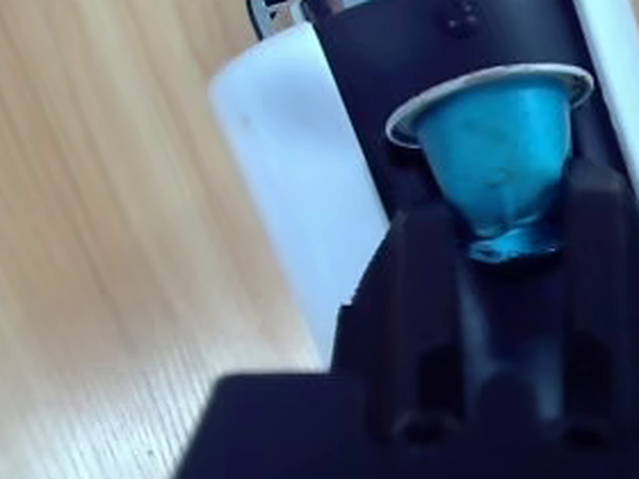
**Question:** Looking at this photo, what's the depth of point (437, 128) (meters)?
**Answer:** 0.122 meters.

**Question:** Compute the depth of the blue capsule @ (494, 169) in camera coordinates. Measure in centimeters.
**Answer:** That's 11.2 centimeters.

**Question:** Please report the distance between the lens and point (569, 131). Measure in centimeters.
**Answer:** The depth is 12.4 centimeters.

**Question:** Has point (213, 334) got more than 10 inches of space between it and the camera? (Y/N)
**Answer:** Y

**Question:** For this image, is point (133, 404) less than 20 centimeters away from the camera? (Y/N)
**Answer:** N

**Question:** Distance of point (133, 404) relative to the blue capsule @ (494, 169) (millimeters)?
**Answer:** Straight line: 281 millimeters.

